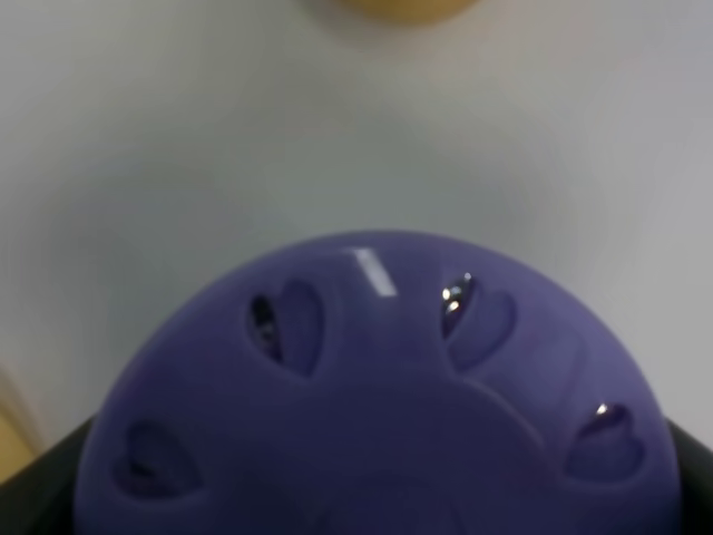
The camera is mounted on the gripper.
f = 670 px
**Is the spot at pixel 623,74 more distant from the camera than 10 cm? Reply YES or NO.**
YES

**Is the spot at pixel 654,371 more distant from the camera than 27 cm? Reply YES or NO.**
NO

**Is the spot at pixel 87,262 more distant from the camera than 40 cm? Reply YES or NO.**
NO

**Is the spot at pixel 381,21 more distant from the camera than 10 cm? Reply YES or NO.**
YES

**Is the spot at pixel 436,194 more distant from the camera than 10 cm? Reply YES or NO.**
YES

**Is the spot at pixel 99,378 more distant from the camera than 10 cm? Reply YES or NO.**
YES

